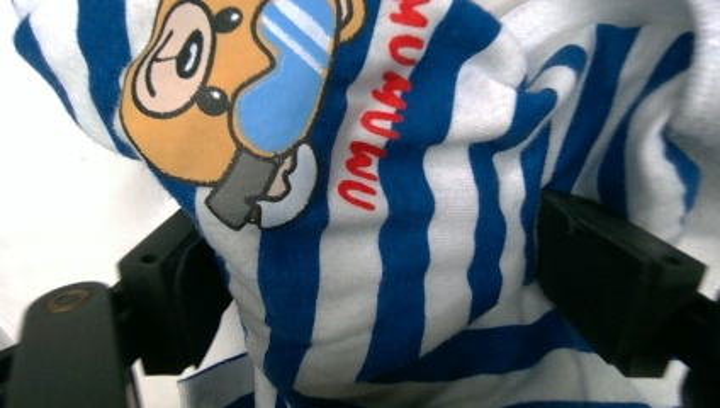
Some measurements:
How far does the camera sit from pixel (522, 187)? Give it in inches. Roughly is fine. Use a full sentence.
The depth of pixel (522, 187) is 3 inches.
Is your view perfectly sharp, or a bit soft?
A bit soft and grainy.
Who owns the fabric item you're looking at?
Can't tell from the photo.
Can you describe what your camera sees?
Black gripper fingers are on either side of a crumpled blue-and-white striped cloth with a cartoon bear and red lettering on it, against a pale surface.
